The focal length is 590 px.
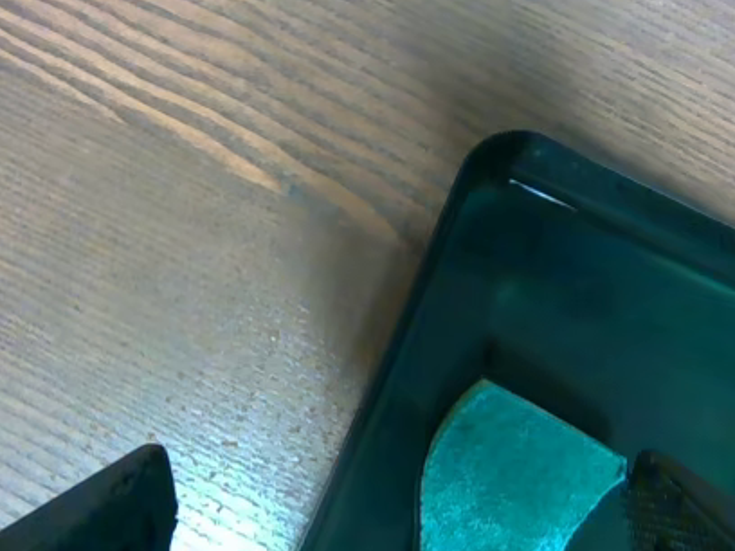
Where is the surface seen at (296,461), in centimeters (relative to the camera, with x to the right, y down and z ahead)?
(-2.8, 7.5, 23.8)

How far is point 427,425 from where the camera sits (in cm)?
24.2

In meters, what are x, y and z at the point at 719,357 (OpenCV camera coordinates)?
(0.159, 0.037, 0.254)

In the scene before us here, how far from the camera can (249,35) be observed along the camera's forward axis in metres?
0.269

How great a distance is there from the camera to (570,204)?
0.256m

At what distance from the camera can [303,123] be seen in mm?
263

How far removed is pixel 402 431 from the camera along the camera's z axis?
0.241 metres

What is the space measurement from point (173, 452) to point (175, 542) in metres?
0.034

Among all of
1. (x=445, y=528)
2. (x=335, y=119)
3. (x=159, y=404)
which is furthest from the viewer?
(x=335, y=119)

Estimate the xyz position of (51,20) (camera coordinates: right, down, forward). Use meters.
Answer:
(-0.139, -0.113, 0.264)

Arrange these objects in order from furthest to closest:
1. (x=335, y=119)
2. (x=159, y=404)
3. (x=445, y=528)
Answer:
(x=335, y=119) > (x=159, y=404) > (x=445, y=528)

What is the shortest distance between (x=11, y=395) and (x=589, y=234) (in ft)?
0.818

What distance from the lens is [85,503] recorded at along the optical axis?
2.90 inches

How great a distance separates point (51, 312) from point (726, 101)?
32.5 centimetres

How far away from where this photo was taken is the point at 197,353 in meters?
0.243

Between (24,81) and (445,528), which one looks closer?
(445,528)

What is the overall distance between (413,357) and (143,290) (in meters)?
0.115

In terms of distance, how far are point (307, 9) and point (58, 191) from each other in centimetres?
13.6

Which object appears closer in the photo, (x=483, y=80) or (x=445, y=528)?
(x=445, y=528)

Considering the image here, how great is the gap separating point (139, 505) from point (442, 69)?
23.7cm

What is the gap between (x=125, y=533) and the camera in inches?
3.20

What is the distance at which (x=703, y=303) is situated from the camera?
0.842 ft
